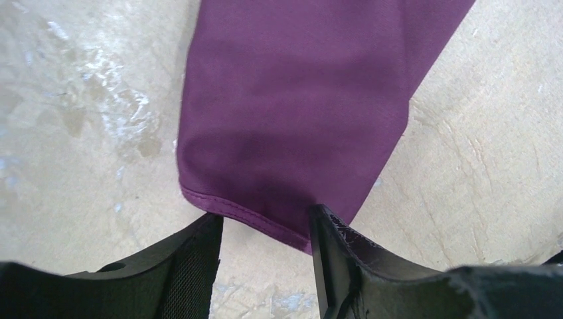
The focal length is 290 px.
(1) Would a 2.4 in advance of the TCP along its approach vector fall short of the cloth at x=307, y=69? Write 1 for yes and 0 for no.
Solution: 0
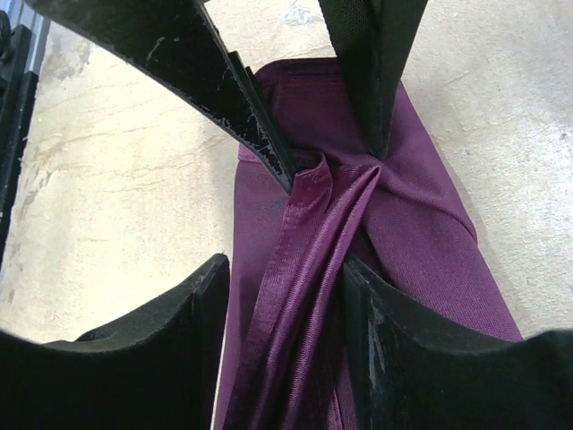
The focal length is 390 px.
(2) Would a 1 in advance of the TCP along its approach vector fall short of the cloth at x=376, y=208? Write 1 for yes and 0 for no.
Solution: 0
